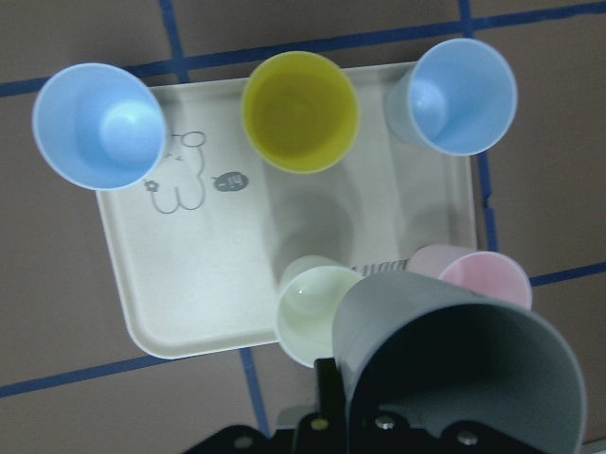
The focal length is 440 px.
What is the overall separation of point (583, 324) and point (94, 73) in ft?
1.548

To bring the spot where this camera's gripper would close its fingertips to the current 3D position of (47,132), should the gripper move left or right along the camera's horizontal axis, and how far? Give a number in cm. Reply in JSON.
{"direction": "left", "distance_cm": 16.8}

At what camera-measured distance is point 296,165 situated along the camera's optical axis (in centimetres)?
28.9

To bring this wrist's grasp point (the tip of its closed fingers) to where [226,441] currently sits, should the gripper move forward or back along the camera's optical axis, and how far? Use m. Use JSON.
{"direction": "back", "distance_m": 0.056}

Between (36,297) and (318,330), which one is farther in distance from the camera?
(36,297)

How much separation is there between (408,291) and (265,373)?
0.250 meters

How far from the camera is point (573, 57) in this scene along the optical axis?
0.384 meters

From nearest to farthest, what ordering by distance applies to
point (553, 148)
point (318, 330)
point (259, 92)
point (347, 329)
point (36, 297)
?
point (347, 329), point (259, 92), point (318, 330), point (36, 297), point (553, 148)

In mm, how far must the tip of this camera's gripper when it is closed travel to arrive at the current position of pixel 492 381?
76

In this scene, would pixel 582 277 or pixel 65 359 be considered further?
pixel 582 277

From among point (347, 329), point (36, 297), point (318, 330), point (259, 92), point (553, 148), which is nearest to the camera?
point (347, 329)

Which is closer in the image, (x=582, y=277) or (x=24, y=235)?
(x=24, y=235)

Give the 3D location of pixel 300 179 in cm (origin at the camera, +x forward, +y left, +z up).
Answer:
(36.8, 0.4, 4.2)

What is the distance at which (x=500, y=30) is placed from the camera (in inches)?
14.64

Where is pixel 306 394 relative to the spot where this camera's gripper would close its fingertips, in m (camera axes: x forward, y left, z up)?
(0.240, 0.012, -0.094)

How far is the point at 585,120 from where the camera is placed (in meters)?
0.396

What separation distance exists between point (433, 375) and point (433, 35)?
0.277 meters

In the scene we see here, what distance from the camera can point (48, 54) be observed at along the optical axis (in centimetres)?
33.1

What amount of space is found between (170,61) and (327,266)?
202 millimetres

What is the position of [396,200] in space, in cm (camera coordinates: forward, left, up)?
(38.1, -7.9, 2.4)

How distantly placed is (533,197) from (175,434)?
0.387 meters

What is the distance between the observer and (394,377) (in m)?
0.227

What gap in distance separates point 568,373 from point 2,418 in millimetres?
426

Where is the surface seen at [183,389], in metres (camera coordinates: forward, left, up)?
(0.385, 0.107, -0.141)

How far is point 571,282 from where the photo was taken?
1.379 ft

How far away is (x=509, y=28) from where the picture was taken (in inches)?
14.68

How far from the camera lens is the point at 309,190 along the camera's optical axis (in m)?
0.371
